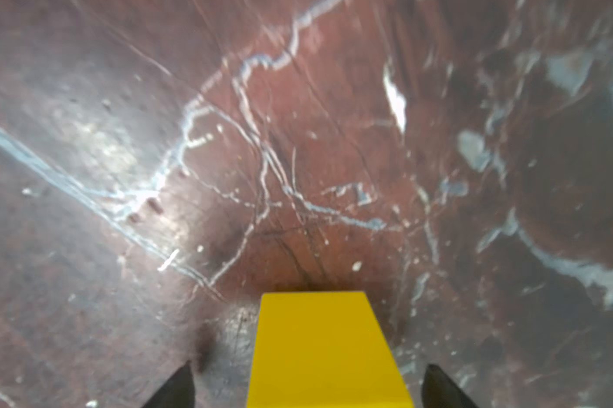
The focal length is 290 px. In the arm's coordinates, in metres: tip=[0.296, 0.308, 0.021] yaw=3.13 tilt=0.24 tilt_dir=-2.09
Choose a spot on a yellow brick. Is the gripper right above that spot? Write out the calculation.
Yellow brick: at (324, 353)
Where the gripper would land: (305, 358)
Error right in the picture ≈ 0.002 m
Error up in the picture ≈ 0.026 m
Picture right, in the arm's axes = (cos(yaw), sin(yaw)) = (cos(3.13), sin(3.13)) = (-1.000, 0.012)
Picture up, in the arm's axes = (-sin(yaw), cos(yaw)) = (-0.012, -1.000)
Move = error right × picture right + error up × picture up = 0.002 × (-1.000, 0.012) + 0.026 × (-0.012, -1.000) = (-0.002, -0.026) m
Goal = tip + move = (0.296, 0.308) + (-0.002, -0.026) = (0.294, 0.282) m
Length of the move = √((-0.002)² + (-0.026)²) = 0.026 m
Lined up (within 0.02 m)? 0.026 ≥ 0.02, so no
